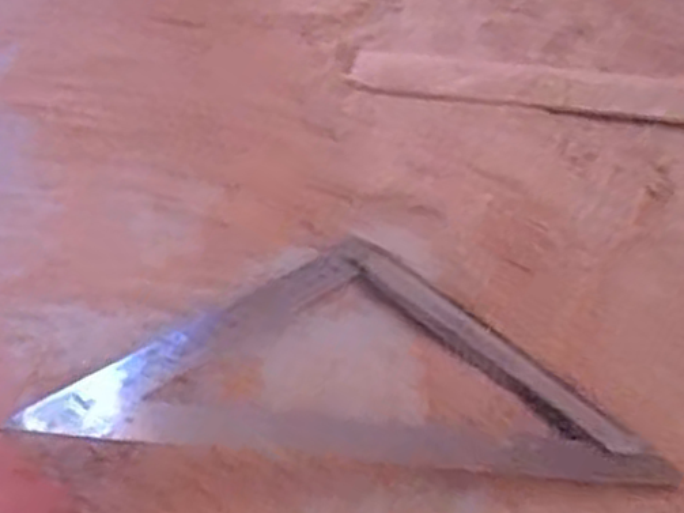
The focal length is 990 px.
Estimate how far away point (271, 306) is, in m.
0.492
